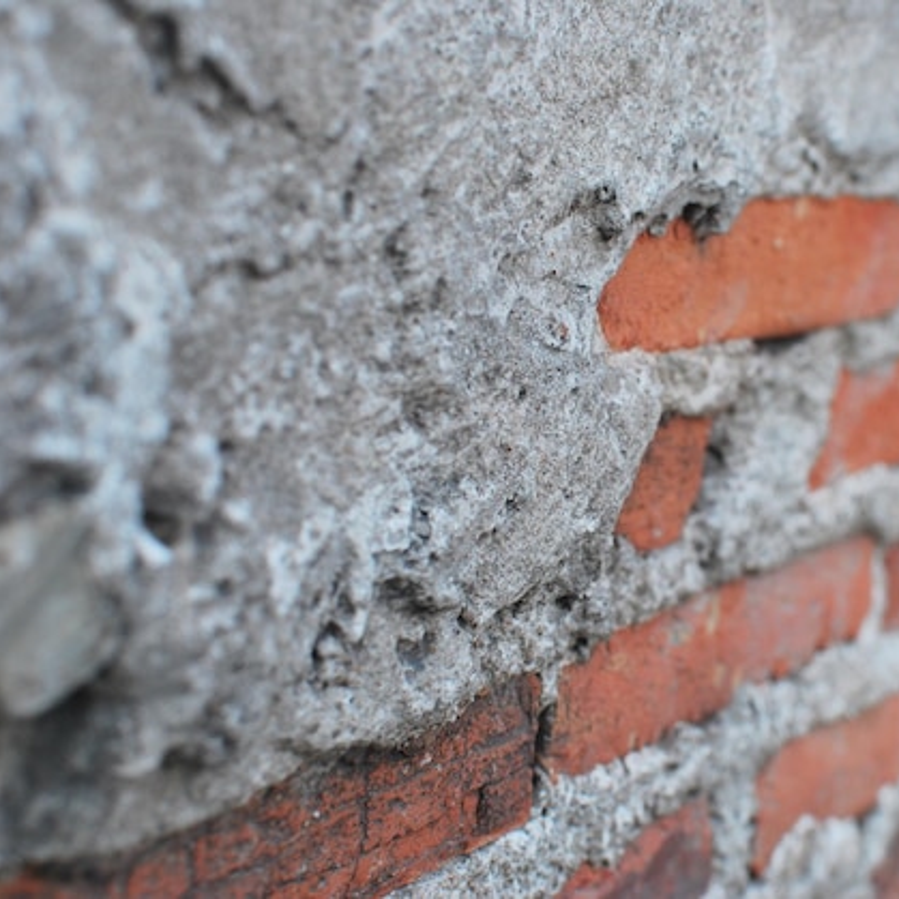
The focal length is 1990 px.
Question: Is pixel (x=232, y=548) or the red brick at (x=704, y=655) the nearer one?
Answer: Pixel (x=232, y=548).

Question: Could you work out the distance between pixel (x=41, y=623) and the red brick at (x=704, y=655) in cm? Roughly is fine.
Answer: Approximately 41 cm.

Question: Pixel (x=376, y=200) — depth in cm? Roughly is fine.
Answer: Approximately 80 cm.

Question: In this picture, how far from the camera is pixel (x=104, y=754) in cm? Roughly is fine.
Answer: Approximately 76 cm.

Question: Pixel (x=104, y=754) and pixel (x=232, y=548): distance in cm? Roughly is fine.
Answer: Approximately 9 cm.

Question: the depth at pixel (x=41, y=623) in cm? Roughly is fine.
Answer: Approximately 73 cm.

